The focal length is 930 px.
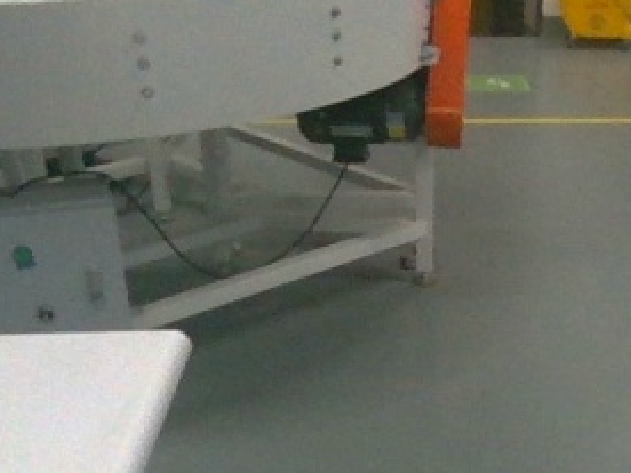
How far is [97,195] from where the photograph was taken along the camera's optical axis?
182.2cm

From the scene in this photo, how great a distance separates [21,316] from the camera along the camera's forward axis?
184.1 centimetres

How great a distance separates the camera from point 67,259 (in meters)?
1.827

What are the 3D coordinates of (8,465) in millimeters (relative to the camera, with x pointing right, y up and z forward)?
(-180, -136, 556)

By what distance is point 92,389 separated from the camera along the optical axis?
62.6 cm

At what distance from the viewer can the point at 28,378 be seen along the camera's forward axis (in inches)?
25.46

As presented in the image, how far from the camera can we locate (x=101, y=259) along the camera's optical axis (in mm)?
1847

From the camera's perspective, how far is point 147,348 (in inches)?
26.58

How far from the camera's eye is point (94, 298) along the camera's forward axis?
187.0 cm

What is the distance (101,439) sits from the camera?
0.574 meters
